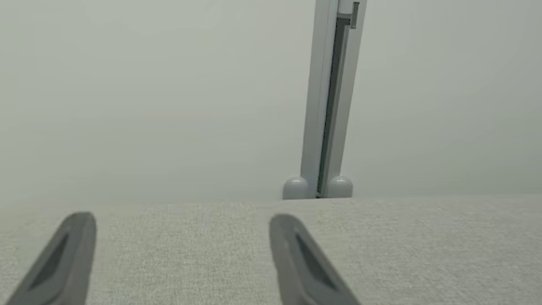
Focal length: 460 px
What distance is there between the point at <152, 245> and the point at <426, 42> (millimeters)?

517mm

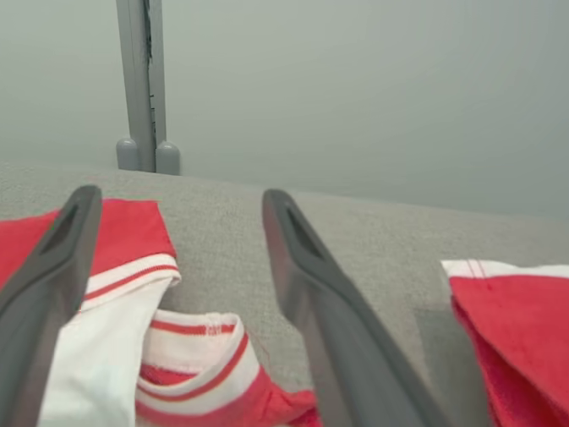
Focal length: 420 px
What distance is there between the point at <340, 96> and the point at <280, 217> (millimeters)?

523mm

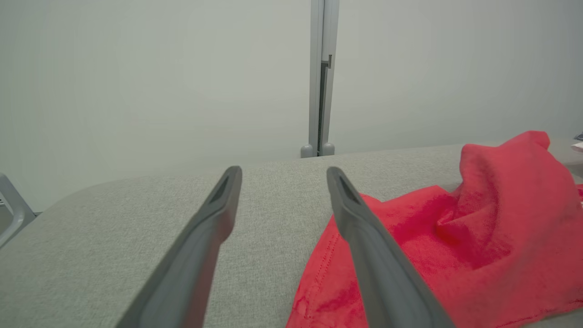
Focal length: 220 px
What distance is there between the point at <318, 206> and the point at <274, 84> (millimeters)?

434mm

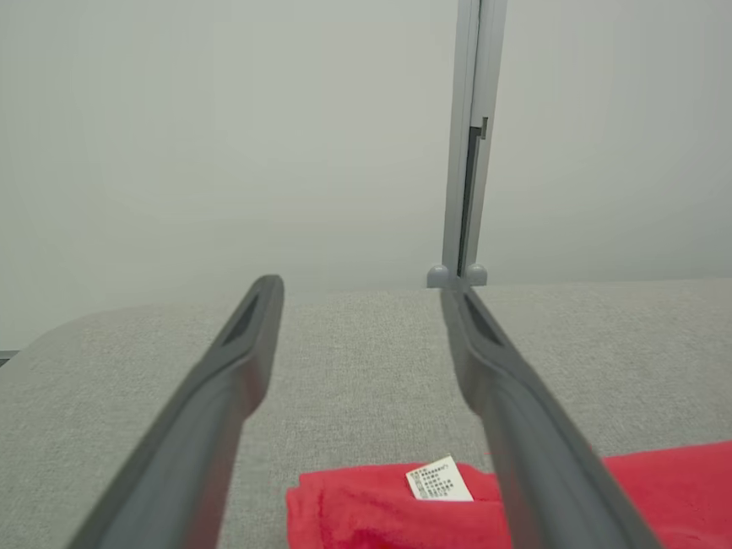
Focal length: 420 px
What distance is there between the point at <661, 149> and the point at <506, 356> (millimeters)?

778mm

